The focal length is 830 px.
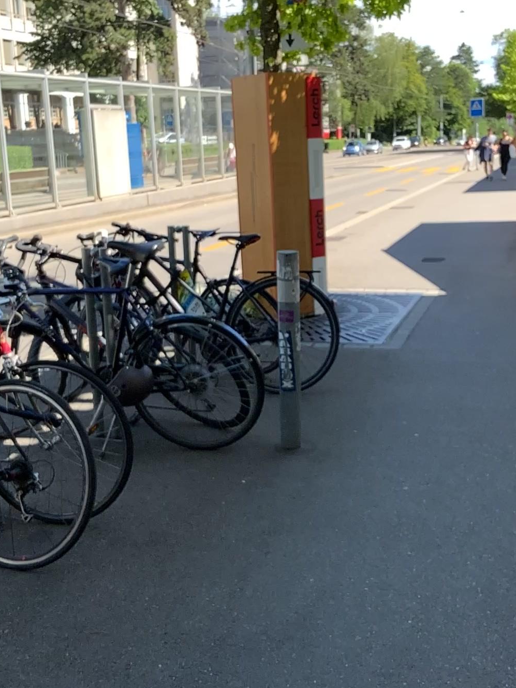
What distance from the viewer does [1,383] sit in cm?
312

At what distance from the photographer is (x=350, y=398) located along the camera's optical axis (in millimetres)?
4744

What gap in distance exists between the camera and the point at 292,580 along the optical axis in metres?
2.82

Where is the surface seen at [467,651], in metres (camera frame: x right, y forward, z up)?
(0.59, 2.39, -0.86)

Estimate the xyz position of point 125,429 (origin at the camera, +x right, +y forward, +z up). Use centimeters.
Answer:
(-51, 325, -33)

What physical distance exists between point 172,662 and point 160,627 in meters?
0.19

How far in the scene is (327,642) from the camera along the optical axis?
248cm

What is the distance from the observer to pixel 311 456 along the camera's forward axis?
12.8 feet

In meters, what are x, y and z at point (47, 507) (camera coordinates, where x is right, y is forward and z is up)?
(-0.86, 3.50, -0.67)

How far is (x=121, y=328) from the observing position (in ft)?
12.9

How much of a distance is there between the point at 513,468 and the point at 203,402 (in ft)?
4.72

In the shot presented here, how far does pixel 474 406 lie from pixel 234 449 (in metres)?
1.33

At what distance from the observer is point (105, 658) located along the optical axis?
97.5 inches

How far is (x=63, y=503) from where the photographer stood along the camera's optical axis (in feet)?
11.6

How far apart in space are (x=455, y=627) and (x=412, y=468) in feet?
4.03

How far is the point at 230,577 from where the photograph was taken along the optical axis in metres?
2.87
